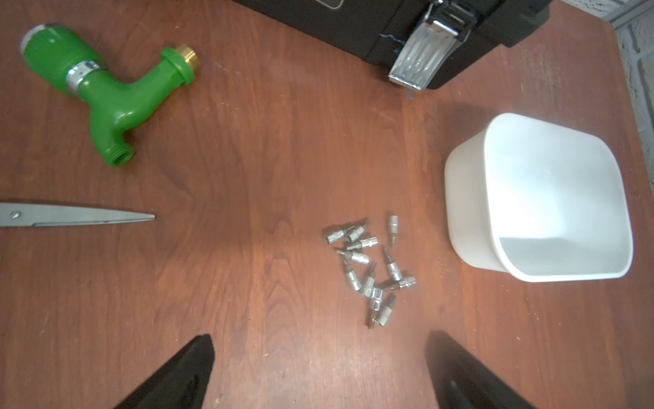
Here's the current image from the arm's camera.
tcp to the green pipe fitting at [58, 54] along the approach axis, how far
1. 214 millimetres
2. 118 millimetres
2
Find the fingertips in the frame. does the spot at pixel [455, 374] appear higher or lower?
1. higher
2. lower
2
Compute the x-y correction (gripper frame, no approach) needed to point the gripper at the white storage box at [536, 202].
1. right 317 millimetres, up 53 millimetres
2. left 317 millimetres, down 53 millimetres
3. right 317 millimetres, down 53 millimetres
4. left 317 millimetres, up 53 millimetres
3
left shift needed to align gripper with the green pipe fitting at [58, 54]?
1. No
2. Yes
2
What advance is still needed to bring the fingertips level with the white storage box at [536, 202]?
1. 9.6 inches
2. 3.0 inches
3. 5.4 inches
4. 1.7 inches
1
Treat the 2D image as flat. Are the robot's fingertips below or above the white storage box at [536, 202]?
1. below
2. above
1
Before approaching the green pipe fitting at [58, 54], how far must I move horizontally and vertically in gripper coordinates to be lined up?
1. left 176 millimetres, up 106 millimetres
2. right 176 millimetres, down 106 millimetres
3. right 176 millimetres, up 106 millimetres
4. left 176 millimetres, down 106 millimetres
1
